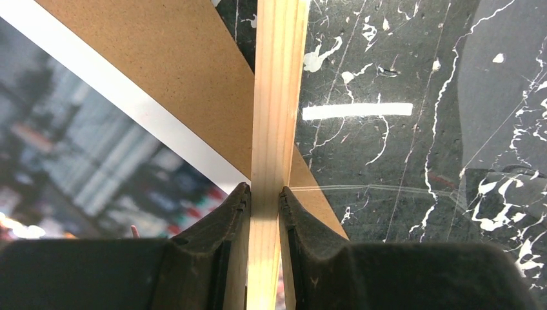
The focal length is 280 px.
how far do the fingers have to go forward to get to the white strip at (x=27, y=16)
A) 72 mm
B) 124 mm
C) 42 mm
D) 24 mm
C

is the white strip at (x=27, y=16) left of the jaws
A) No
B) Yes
B

